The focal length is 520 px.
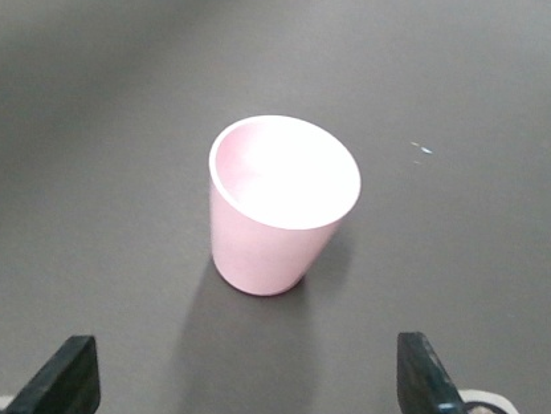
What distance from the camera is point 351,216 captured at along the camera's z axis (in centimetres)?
35.5

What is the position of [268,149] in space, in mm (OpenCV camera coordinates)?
(-4, -33, 287)

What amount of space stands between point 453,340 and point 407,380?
0.597ft

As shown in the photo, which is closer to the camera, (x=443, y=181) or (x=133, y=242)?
(x=133, y=242)

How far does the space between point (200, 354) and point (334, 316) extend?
80mm

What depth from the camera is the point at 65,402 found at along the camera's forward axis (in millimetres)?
133

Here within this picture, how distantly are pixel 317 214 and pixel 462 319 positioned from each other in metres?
0.12

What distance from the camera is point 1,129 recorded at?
1.121 feet

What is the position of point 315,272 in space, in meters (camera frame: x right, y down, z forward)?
(0.025, 0.040, 0.321)

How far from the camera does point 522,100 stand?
1.625 ft

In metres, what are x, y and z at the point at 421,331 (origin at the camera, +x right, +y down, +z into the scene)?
(0.087, 0.073, 0.309)

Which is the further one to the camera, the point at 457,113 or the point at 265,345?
the point at 457,113

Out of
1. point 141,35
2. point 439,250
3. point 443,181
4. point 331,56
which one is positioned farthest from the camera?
point 331,56

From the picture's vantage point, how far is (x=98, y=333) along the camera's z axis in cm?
26.9

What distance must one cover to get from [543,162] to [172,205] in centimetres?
31.8

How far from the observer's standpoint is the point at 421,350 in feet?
0.45

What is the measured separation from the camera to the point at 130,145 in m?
0.35

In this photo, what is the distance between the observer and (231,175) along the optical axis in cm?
28.1

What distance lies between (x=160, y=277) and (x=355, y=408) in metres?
0.13

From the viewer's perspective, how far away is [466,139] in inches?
17.18

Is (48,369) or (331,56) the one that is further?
(331,56)

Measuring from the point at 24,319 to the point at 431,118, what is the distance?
34.7 centimetres

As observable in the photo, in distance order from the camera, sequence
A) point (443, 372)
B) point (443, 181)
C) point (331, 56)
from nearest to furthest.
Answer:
point (443, 372)
point (443, 181)
point (331, 56)
